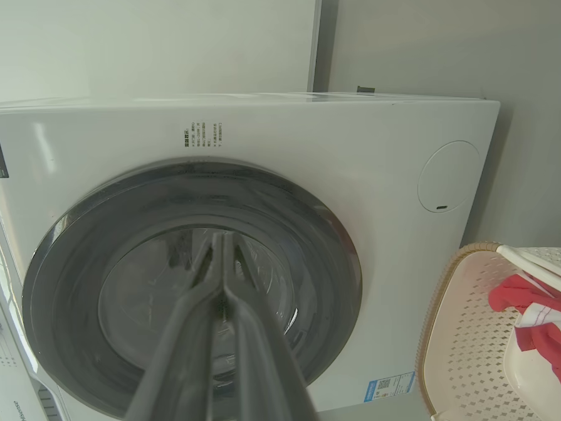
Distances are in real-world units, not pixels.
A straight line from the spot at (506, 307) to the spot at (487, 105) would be 11.0 in long.
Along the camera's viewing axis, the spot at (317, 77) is 41.5 in out.
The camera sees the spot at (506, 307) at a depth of 16.7 in.
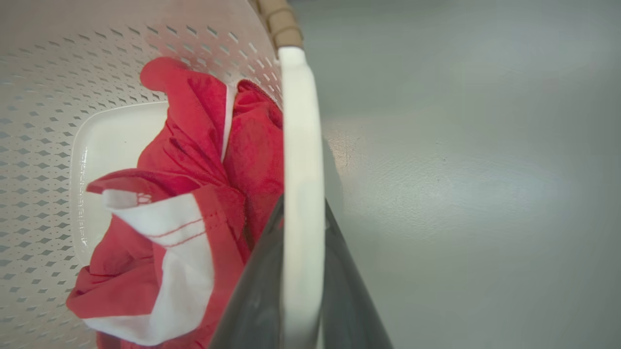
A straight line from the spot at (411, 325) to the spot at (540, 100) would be 8.6 in long.
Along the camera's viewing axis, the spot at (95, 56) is 6.5 in out.
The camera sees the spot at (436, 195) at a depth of 7.9 in.
